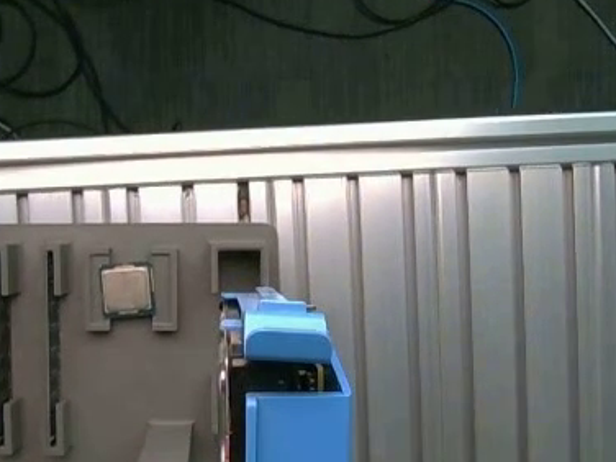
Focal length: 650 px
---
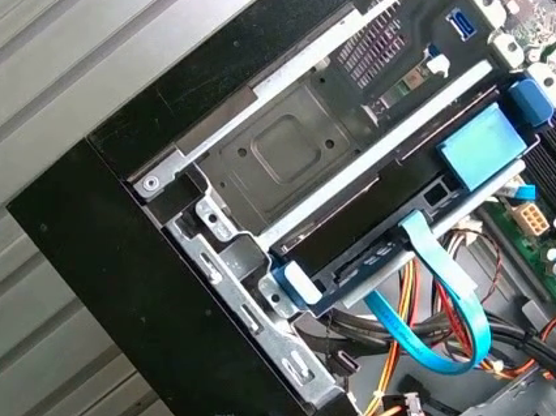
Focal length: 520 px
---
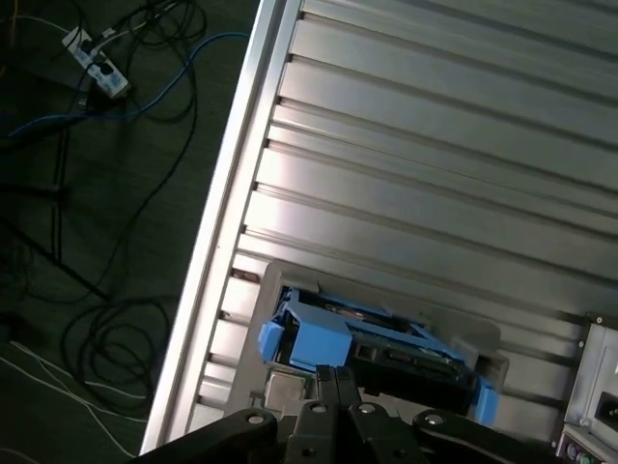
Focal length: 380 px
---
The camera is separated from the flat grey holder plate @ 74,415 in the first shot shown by 44.2 cm.
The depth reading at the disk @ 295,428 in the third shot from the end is 11.3 cm.
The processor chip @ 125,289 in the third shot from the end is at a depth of 43.8 cm.
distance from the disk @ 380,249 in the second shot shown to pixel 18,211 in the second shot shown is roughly 12.5 cm
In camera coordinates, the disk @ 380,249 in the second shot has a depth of 19.1 cm.
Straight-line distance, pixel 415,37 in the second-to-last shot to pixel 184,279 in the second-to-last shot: 14.8 cm.
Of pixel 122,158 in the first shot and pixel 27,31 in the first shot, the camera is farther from pixel 27,31 in the first shot.
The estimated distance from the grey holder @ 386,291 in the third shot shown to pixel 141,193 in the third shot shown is 102.6 cm.
